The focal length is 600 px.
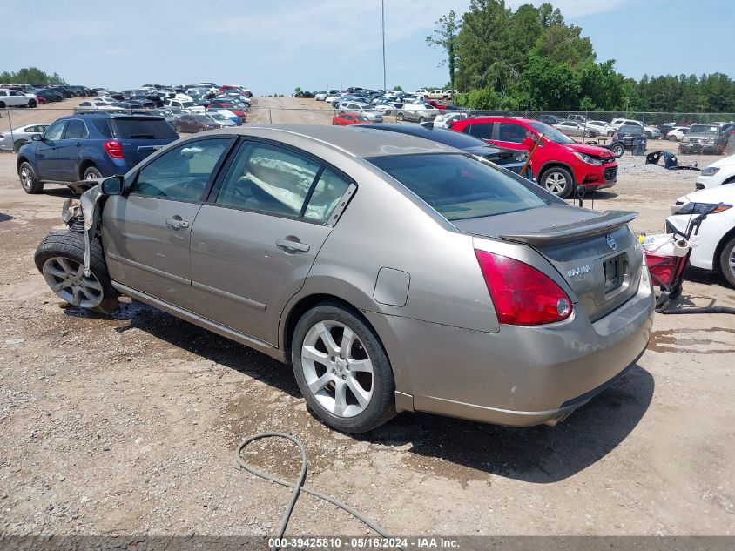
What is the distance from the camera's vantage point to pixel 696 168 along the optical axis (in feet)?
22.5

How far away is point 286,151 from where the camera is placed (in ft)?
12.3

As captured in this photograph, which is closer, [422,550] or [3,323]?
[422,550]

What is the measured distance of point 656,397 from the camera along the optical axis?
155 inches

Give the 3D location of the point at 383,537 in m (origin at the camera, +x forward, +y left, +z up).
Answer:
(2.63, -0.07, -1.14)

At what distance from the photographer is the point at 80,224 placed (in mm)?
5256

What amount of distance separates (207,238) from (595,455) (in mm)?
2641

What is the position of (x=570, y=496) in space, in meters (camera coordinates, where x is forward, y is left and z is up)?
(2.91, -0.98, -1.07)

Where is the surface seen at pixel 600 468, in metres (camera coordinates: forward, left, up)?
(3.14, -1.21, -1.00)

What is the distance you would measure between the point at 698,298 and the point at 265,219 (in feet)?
15.2

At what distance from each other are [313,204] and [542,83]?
60.5m

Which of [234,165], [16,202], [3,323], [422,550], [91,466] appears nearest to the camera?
[422,550]

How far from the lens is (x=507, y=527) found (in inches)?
106

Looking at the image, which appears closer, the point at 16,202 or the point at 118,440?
the point at 118,440

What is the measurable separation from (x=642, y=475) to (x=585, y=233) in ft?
4.16

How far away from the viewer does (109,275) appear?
5.00m

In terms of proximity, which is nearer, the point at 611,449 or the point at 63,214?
the point at 611,449

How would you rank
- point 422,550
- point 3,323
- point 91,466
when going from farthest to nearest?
point 3,323 > point 91,466 > point 422,550

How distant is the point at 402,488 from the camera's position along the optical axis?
297 centimetres

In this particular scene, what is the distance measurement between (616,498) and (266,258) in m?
2.22

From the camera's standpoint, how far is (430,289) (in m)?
2.85

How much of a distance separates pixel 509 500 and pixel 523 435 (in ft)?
2.13

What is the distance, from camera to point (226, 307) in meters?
3.88
